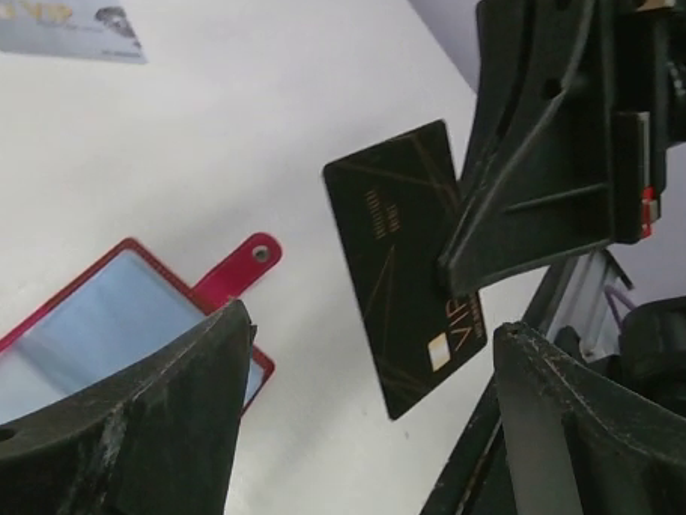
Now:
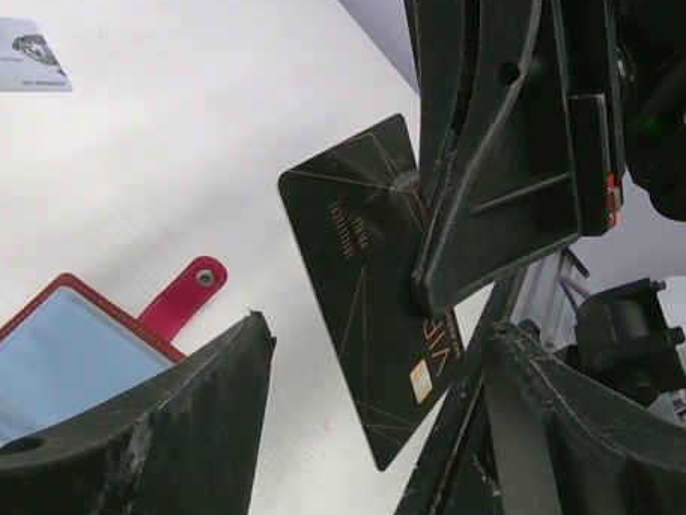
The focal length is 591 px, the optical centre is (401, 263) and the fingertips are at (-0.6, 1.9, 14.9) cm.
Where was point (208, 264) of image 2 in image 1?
[264, 240]
